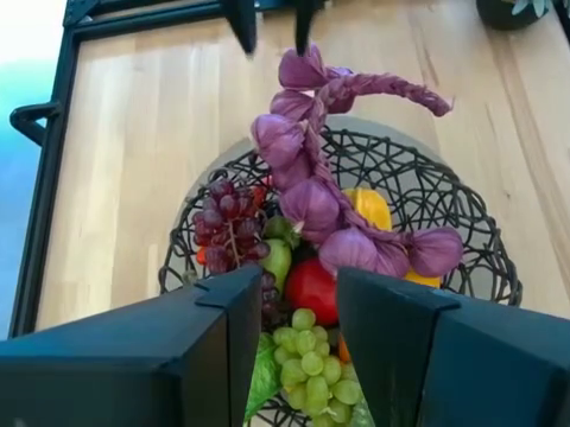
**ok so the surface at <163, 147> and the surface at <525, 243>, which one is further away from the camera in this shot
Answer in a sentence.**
The farther one is the surface at <163, 147>.

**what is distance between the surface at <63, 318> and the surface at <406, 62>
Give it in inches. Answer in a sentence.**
It's about 22 inches.

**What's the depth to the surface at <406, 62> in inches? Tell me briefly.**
Approximately 21 inches.

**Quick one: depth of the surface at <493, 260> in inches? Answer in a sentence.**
The camera is 14 inches from the surface at <493, 260>.

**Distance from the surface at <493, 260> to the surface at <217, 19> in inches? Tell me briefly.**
Estimated: 21 inches.

